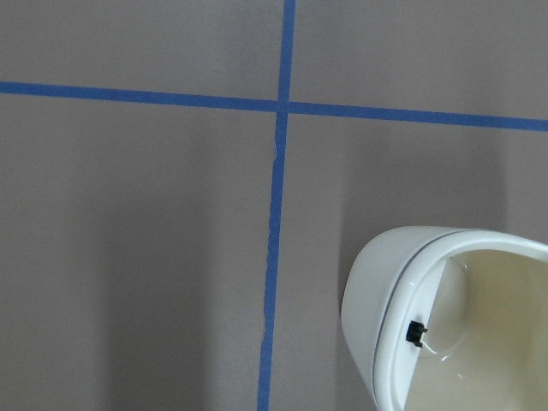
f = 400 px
1. Give me the direct distance from point <91, 396> to the cream bowl seen at <402, 300>. Report lengths in centimetres.
about 28.8 centimetres
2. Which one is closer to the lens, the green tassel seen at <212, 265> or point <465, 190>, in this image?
This image doesn't seem to have a green tassel in it.
3. From where this photo was taken, how far away is point <185, 157> (centimetres)?
about 34.3 centimetres
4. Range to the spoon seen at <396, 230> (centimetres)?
No spoon in view, so I can't say.
5. Quick one: depth of point <457, 294> (centimetres)?
about 34.5 centimetres
